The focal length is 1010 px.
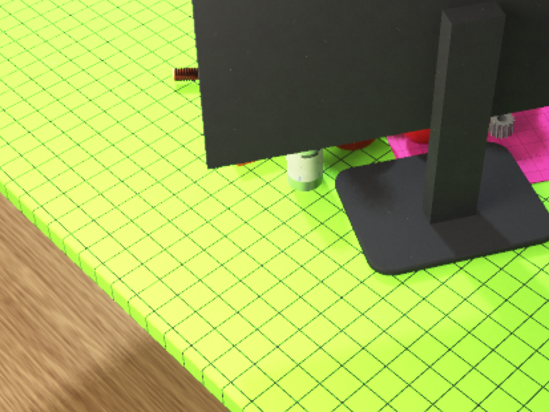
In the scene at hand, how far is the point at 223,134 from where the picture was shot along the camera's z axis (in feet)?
3.282

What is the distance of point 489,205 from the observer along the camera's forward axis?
1.149 metres

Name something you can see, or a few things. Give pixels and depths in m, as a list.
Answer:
- monitor [451,0]: 0.954 m
- gear [501,125]: 1.232 m

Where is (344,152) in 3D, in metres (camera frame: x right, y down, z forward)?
(0.086, -0.066, 1.237)

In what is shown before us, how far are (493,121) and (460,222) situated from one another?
0.173 m

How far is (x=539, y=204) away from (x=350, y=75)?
30.6cm

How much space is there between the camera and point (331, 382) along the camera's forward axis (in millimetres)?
1000

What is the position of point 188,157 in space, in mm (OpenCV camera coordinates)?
(-105, -59, 1237)

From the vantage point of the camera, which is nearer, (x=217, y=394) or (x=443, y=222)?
(x=217, y=394)

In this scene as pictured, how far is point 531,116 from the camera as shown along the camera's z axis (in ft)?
4.181

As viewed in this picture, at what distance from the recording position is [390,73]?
0.999 m

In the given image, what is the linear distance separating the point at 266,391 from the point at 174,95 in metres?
0.478

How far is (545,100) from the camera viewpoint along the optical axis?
1079 millimetres

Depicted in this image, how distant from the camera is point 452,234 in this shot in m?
1.118

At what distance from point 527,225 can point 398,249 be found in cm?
15.0

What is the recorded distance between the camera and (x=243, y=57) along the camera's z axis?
3.088ft
